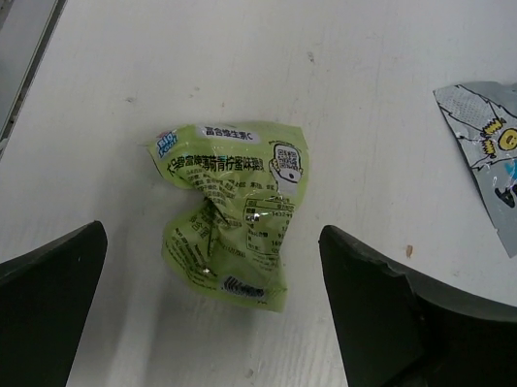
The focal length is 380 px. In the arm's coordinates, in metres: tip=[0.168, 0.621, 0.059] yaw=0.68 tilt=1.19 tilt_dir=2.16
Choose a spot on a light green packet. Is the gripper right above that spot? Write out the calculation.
Light green packet: pixel (249, 167)
Going straight down, the gripper lands at: (208, 237)
Error right in the picture ≈ 0.017 m
Error up in the picture ≈ 0.031 m
Picture right, in the arm's axes = (cos(yaw), sin(yaw)) = (cos(0.68), sin(0.68)) = (0.778, 0.629)
Picture up, in the arm's axes = (-sin(yaw), cos(yaw)) = (-0.629, 0.778)
Move = error right × picture right + error up × picture up = 0.017 × (0.778, 0.629) + 0.031 × (-0.629, 0.778) = (-0.006, 0.035) m
Goal = tip + move = (0.168, 0.621) + (-0.006, 0.035) = (0.162, 0.656) m
Distance to move = √((-0.006)² + 0.035²) = 0.036 m
Lined up (within 0.02 m)? 0.036 ≥ 0.02, so no
